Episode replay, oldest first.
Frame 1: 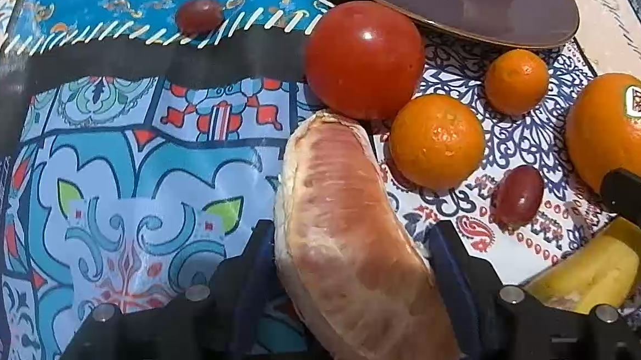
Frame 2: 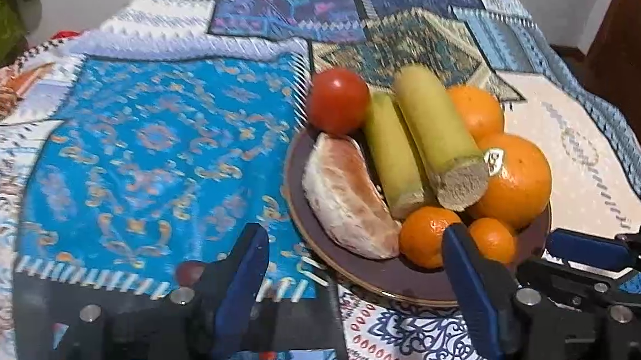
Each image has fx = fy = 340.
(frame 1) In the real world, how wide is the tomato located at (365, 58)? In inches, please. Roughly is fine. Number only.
2
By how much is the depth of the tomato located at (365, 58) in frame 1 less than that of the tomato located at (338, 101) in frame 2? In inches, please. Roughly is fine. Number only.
5
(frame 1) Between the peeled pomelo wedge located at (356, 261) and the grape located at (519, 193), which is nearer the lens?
peeled pomelo wedge
